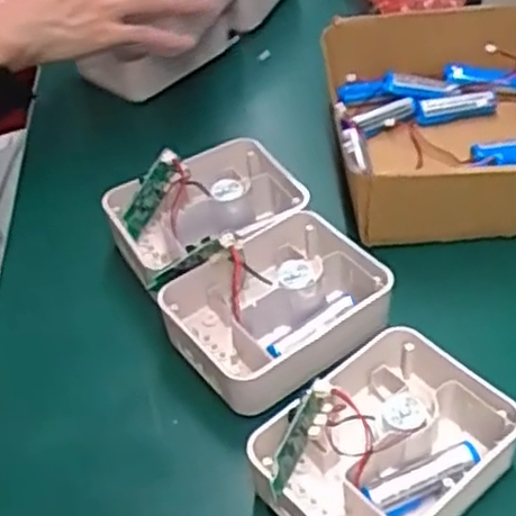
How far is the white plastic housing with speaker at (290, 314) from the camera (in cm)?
51.7
